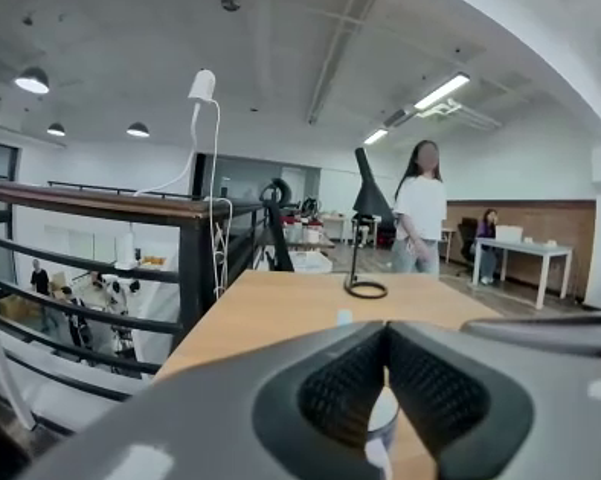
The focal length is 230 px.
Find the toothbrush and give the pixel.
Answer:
[342, 316]

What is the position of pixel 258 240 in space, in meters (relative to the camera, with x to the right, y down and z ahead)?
(-0.398, 0.002, 2.281)

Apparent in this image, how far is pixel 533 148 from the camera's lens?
2083 mm

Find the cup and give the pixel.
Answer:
(379, 416)

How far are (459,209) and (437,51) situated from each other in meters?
2.995

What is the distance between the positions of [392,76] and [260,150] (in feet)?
10.839

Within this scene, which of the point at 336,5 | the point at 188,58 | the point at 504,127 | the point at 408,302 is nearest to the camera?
the point at 408,302

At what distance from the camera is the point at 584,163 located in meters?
1.340

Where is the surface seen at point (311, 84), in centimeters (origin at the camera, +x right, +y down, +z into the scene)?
(6.1, -299.3, 395.1)

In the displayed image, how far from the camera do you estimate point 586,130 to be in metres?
1.217

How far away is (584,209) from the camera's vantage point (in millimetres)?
1447

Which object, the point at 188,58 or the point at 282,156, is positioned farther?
the point at 282,156

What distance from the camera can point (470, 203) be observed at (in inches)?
136.47

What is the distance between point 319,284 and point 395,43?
333.2 cm

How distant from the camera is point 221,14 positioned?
2320mm

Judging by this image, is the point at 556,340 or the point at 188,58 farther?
the point at 188,58

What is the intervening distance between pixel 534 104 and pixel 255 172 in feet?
18.714

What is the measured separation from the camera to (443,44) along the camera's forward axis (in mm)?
1925

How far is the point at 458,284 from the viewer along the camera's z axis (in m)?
2.892
